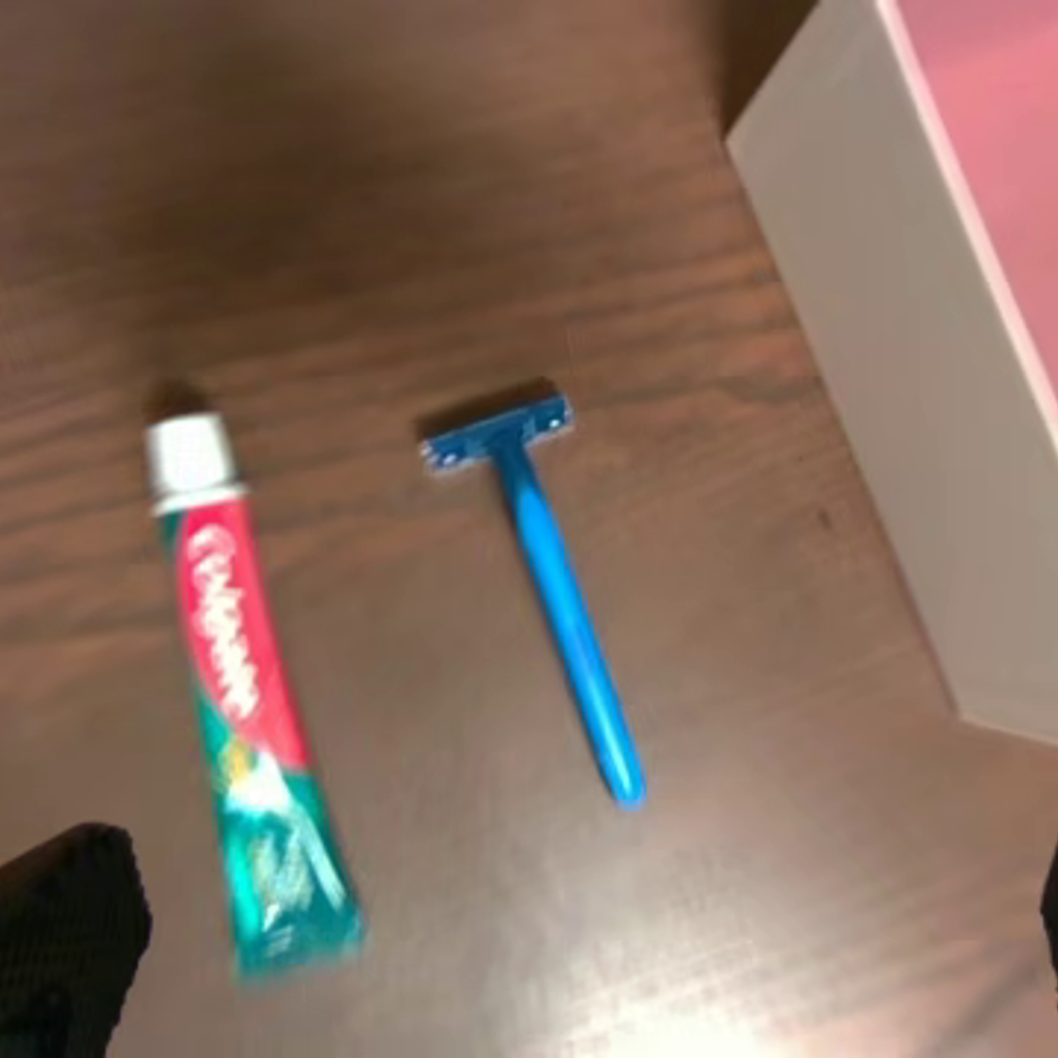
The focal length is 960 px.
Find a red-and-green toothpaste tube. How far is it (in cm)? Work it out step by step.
Pixel: (286, 880)
Edges: (205, 413), (302, 963)
Apparent span = sqrt((302 - 205)^2 + (963 - 413)^2) = 558 px
Actual span: about 14.2 cm
Depth = focal length * actual span / apparent span = 960 * 14.2 / 558 = 24.4 cm
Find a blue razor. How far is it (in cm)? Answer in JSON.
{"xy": [495, 439], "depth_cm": 25.9}
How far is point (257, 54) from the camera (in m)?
0.266
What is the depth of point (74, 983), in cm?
8.4
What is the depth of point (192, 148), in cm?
26.2
